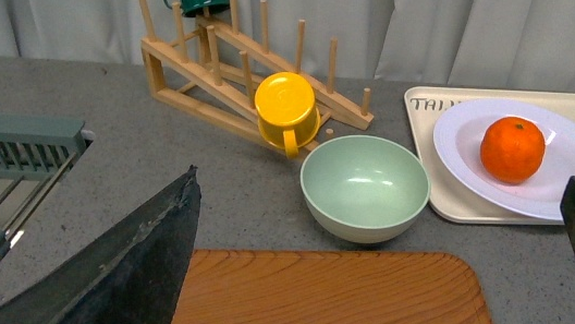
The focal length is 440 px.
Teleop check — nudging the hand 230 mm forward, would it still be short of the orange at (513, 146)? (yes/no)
yes
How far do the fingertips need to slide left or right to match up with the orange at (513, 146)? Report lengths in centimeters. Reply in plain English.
Taken left-right from the claw, the orange at (513, 146) is located 19.4 cm right.
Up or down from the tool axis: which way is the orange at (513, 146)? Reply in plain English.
To aim directly at the orange at (513, 146), the end effector must shift, in its own frame, down.
